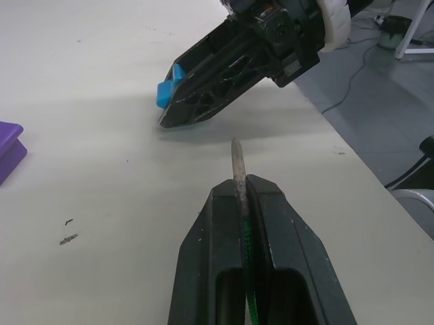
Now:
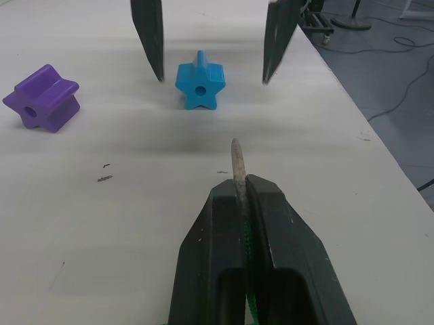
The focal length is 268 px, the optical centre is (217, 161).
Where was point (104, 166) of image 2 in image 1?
[66, 222]
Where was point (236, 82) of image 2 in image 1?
hidden
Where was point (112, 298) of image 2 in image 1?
out of view
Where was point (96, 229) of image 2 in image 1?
[67, 307]
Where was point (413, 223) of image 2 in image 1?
[403, 239]
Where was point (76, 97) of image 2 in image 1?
[21, 140]
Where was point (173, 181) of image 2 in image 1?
[151, 229]
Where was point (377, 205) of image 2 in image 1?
[365, 224]
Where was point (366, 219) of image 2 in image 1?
[358, 242]
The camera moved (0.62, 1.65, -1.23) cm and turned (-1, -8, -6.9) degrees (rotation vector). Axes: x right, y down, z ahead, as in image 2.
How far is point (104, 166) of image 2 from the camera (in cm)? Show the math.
Match in image 1: (66, 222)
Lens distortion: small
Corrected for the turn = (66, 222) rotated by (1, 8, 6.9) degrees = (107, 198)
Disparity in y = 198 - 166 = 32 px
Pixels from centre = 198 - 161 = 37 px
Depth = (focal length · move down - pixels from centre · move ahead) / disparity = (268 · 1.65 - 37 · (-1.23)) / 32 = (442.2 - (-45.51)) / 32 = 487.71 / 32 = 15.2 cm
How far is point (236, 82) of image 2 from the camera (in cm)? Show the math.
Match in image 1: hidden, so can't triangulate
Estimated depth ≈ 21.7 cm
